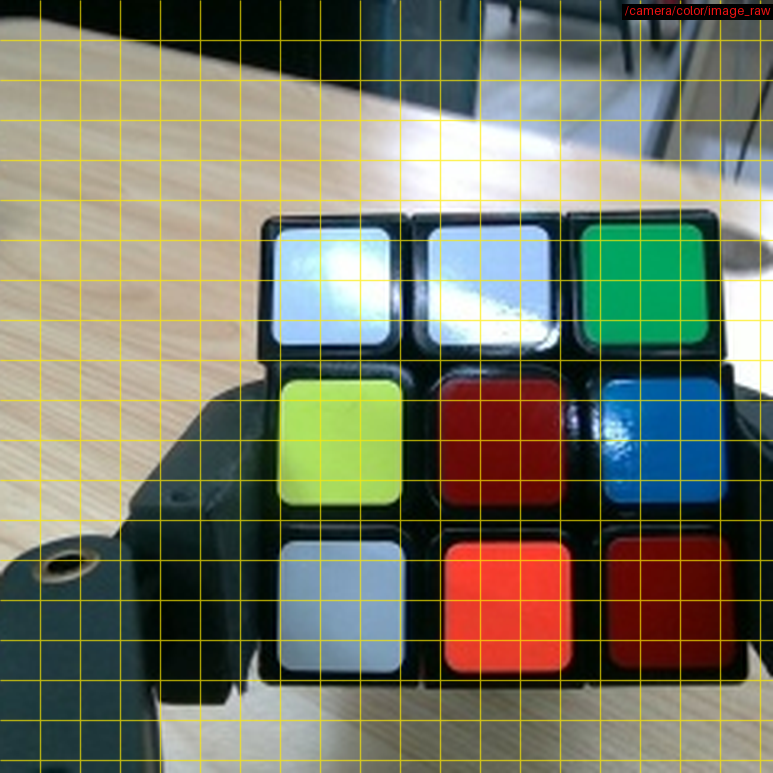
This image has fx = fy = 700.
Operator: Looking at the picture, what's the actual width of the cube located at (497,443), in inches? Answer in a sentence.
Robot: I'd put it at 0.6 inches.
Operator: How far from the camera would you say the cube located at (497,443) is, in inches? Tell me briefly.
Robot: 3.3 inches, roughly.
